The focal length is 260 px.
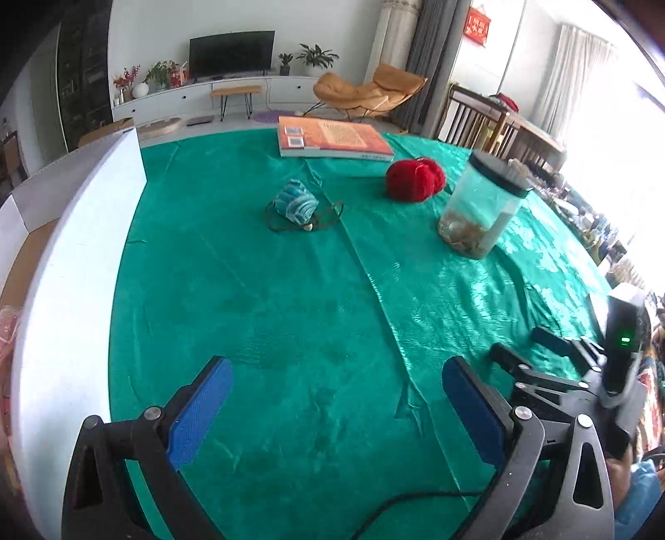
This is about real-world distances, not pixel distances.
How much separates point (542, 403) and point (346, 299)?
0.191m

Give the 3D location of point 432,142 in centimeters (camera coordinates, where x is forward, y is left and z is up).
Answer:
(59.4, -26.4, 39.6)

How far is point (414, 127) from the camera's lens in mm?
2217

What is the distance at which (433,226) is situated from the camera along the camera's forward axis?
328 millimetres

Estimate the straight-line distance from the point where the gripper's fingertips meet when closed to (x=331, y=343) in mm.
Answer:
73

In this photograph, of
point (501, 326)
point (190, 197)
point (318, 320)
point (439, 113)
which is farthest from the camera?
point (439, 113)

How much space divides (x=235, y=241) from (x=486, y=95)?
3.014 meters

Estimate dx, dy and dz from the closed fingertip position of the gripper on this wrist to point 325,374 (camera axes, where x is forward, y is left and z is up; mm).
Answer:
(55, 8, -32)

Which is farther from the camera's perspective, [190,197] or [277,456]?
[190,197]

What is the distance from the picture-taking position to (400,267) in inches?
10.54

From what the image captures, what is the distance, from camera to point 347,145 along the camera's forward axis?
40.4cm

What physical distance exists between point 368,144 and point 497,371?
0.424 m

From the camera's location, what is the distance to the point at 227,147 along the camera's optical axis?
1.300ft

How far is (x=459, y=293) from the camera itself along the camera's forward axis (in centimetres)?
25.8

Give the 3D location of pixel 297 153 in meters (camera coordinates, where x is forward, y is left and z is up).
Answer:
(0.385, 0.065, 0.222)

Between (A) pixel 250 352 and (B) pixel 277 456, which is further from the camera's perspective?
(A) pixel 250 352

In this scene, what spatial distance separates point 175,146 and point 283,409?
1.727 feet

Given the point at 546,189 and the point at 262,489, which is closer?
the point at 262,489

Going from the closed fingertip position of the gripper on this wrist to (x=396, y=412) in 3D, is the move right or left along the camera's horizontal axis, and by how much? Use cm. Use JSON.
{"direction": "right", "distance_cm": 4.5}

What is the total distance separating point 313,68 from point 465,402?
9.926 feet

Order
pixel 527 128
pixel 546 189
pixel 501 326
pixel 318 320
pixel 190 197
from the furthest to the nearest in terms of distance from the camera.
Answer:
pixel 527 128, pixel 546 189, pixel 190 197, pixel 501 326, pixel 318 320

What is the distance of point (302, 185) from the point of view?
269 mm

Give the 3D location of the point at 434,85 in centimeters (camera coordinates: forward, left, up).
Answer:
(182.5, -96.8, 198.6)

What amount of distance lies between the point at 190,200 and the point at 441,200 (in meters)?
0.377

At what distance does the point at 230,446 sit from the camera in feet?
0.457

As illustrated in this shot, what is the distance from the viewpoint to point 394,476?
142 mm

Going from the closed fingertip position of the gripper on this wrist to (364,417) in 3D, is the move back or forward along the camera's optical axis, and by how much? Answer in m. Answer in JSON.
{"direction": "forward", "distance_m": 0.038}
